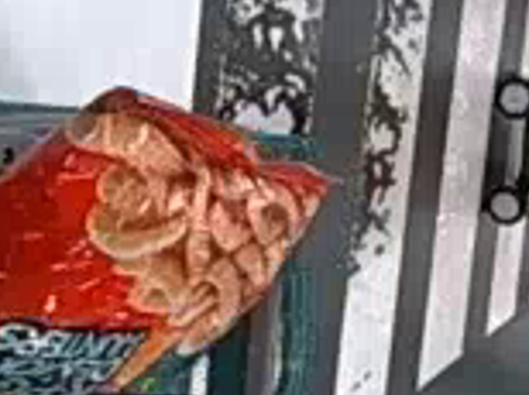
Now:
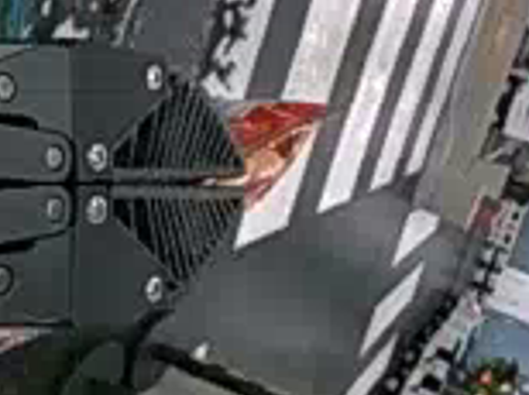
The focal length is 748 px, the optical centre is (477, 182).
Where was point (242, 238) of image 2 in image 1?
[423, 376]
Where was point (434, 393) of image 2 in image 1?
out of view
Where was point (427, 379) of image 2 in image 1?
out of view
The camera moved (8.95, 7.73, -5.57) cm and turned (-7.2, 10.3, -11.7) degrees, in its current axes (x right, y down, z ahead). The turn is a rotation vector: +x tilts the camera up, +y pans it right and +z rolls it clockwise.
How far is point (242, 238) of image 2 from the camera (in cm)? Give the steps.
Match in image 1: (423, 376)
Lens distortion: small
Without the rotation = (423, 376) rotated by (7.2, -10.3, 11.7) degrees = (259, 255)
Disparity in x = 259 - 242 = 17 px
Pixels from centre = 259 - 477 = -218 px
Depth = (focal length × move right - pixels from centre × move ahead) / disparity = (748 × 8.95 - (-218) × (-5.57)) / 17 = (6694.6 - 1214.26) / 17 = 5480.34 / 17 = 322.4 cm
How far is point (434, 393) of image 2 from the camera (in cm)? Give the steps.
Match in image 1: out of view, so can't triangulate
Depth ≈ 963.4 cm
